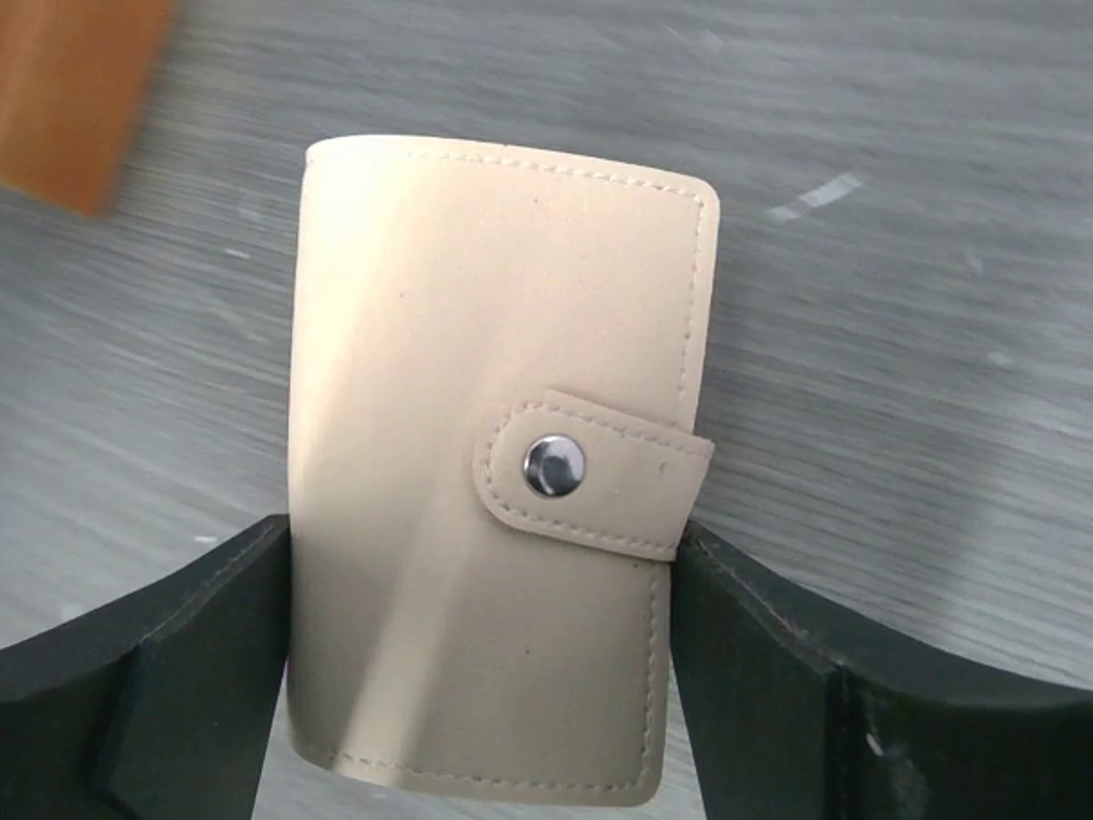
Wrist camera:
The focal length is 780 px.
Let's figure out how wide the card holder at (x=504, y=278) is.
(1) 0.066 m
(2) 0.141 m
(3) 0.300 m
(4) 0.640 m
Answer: 1
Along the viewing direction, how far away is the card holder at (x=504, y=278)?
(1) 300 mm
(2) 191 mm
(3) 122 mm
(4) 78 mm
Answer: 3
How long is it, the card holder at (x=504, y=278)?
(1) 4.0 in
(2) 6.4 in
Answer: 1
